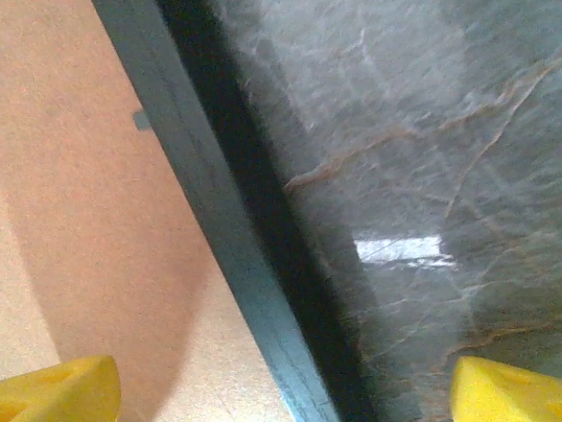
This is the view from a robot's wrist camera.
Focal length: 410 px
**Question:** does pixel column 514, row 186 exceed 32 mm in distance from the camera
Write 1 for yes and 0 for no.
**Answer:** 1

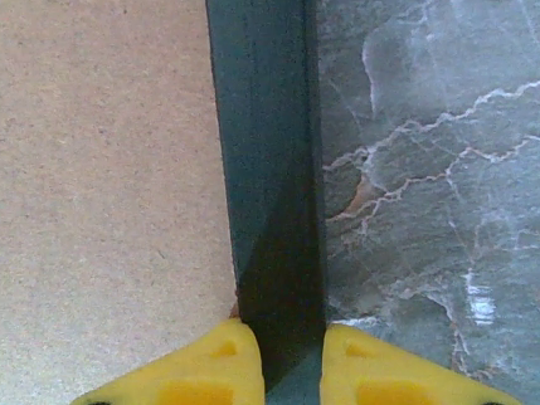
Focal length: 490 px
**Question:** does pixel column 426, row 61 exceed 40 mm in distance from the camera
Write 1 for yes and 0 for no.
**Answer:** 1

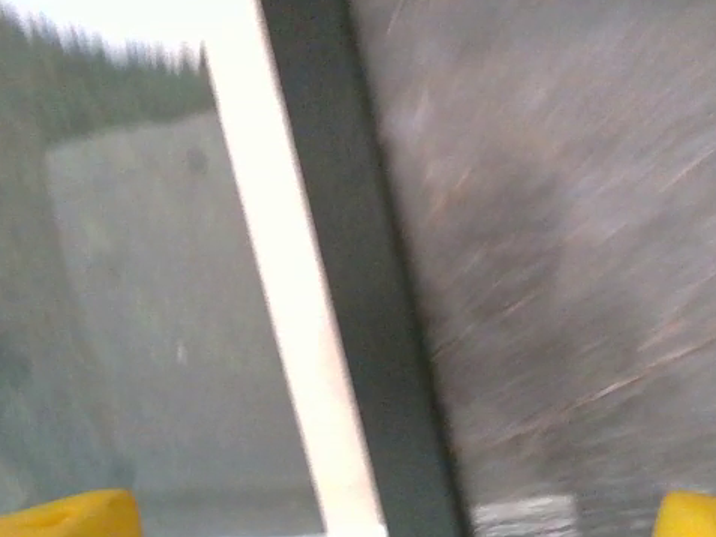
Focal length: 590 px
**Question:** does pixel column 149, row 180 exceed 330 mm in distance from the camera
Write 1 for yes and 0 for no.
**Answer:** 0

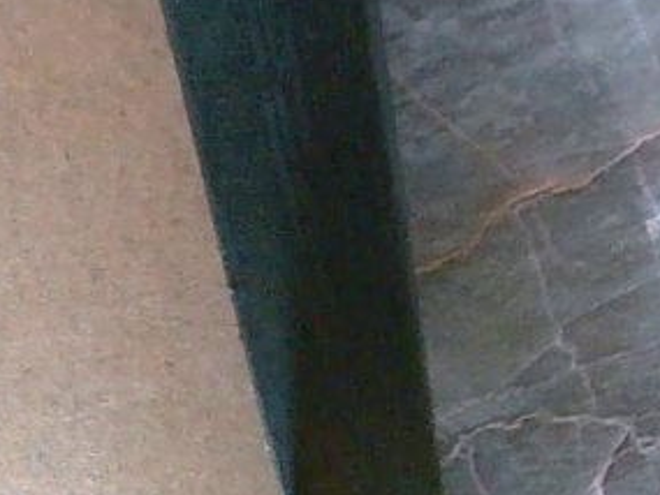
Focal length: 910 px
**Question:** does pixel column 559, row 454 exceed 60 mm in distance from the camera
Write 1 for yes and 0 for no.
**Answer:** 1

